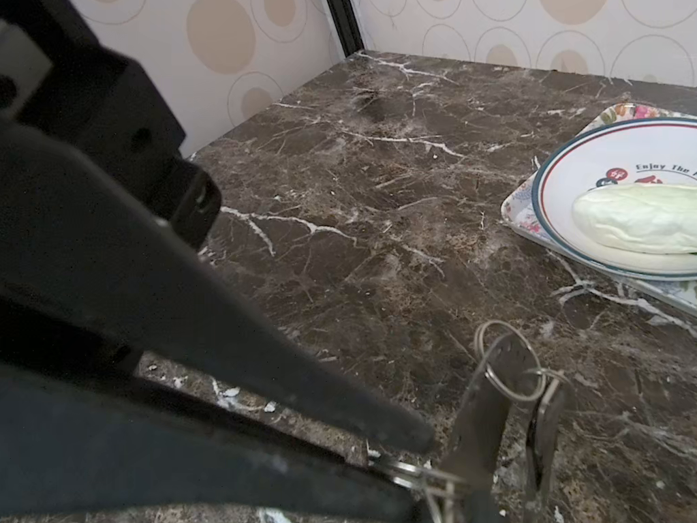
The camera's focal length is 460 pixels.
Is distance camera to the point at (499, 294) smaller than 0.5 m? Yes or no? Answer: Yes.
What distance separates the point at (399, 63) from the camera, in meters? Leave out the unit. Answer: 0.735
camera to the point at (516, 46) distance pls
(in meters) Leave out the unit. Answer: 0.629
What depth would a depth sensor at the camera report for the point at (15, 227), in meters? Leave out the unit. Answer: 0.075
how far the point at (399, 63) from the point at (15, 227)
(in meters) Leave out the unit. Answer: 0.733
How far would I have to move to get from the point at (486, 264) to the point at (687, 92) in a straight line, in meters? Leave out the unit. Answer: 0.322
